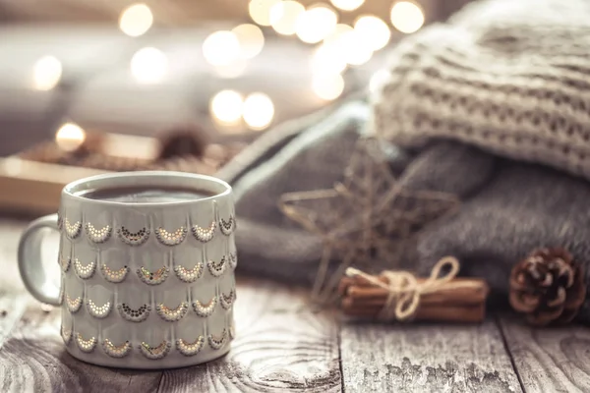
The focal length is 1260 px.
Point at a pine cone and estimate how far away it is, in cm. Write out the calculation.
Position in the image: (548, 287)
Opposite edges: (537, 325), (559, 249)
Apparent span = sqrt((559 - 537)^2 + (325 - 249)^2) = 79 px
Actual span ≈ 4.6 cm
Distance from the camera = focal length * actual span / apparent span = 1260 * 4.6 / 79 = 73.4 cm
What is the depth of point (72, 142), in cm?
102.8
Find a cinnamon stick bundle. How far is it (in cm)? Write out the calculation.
Position in the image: (429, 305)
Opposite edges: (338, 293), (484, 303)
Apparent span = sqrt((484 - 338)^2 + (303 - 293)^2) = 146 px
Actual span ≈ 8.6 cm
Distance from the camera = focal length * actual span / apparent span = 1260 * 8.6 / 146 = 74.2 cm
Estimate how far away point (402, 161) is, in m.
0.812
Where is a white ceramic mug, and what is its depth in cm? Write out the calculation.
Position in the image: (141, 272)
Opposite edges: (19, 252), (233, 288)
Apparent span = sqrt((233 - 19)^2 + (288 - 252)^2) = 217 px
Actual span ≈ 11.4 cm
Distance from the camera = focal length * actual span / apparent span = 1260 * 11.4 / 217 = 66.2 cm
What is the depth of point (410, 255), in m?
0.797
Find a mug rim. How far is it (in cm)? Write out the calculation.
Position in the image: (147, 175)
Opposite edges: (62, 189), (229, 185)
Apparent span = sqrt((229 - 62)^2 + (189 - 185)^2) = 167 px
Actual span ≈ 9.2 cm
Distance from the camera = focal length * actual span / apparent span = 1260 * 9.2 / 167 = 69.4 cm
